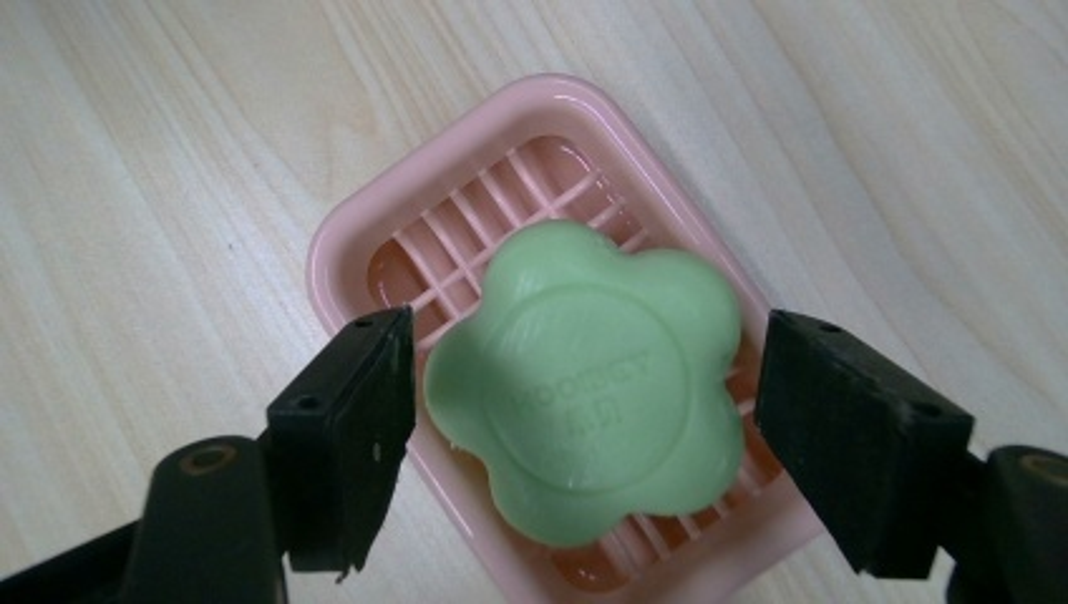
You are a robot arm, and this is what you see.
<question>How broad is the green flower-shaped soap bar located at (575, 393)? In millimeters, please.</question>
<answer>57 mm</answer>
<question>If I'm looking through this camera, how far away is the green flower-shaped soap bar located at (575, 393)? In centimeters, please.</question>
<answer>10.2 cm</answer>
